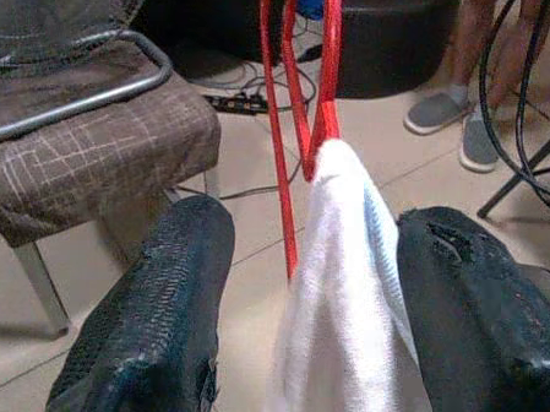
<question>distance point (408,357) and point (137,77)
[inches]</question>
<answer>About 35.6in.</answer>
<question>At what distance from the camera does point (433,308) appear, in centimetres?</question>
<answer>About 8.1cm.</answer>
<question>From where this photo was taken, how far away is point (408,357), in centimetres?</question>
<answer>About 9.5cm.</answer>
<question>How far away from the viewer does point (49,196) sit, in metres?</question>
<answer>About 0.780m.</answer>
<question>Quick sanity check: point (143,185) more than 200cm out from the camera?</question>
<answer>No.</answer>
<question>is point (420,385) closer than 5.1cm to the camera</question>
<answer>No.</answer>
